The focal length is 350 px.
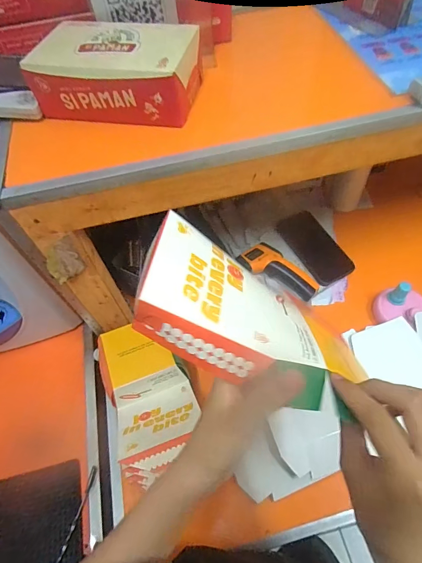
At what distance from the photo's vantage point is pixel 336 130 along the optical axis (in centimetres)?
37.9

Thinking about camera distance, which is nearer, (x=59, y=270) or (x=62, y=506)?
(x=59, y=270)

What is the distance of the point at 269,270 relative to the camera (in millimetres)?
670

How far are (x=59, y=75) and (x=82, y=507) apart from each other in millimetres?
573

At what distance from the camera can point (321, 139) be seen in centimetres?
38.4

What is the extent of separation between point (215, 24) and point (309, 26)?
26.2 centimetres

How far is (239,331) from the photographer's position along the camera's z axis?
0.824 feet

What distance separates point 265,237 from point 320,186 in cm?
18.6

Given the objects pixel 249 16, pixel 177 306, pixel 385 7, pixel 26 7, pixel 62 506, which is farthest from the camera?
pixel 249 16

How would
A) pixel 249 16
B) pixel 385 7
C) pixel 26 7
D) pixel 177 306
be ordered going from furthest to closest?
1. pixel 249 16
2. pixel 385 7
3. pixel 26 7
4. pixel 177 306

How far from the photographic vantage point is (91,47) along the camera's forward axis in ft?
1.275

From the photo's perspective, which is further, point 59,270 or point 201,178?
point 59,270

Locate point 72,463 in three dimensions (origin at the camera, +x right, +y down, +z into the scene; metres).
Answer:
(-0.227, 0.299, 0.576)

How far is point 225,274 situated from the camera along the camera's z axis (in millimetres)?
283

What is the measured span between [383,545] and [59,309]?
55.3cm

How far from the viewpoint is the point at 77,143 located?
43.7cm

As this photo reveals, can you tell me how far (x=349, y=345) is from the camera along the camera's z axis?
0.601 metres

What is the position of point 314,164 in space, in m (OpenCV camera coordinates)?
(0.121, -0.136, 0.407)

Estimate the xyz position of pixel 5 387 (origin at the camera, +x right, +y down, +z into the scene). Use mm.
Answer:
(-365, 188, 622)

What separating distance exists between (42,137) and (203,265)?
288 millimetres

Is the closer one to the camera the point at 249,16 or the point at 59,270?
the point at 59,270

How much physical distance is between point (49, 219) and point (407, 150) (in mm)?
427

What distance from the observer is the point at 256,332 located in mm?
258
